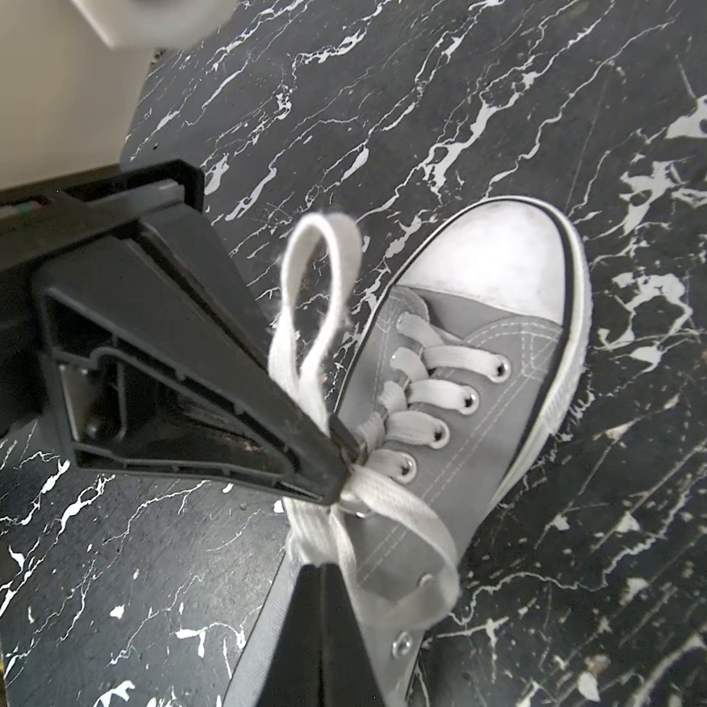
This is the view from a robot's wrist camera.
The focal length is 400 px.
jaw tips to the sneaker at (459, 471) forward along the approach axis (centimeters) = 4
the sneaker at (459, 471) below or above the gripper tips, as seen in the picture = above
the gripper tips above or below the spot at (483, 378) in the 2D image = below
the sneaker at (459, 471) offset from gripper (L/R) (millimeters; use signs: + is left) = -41
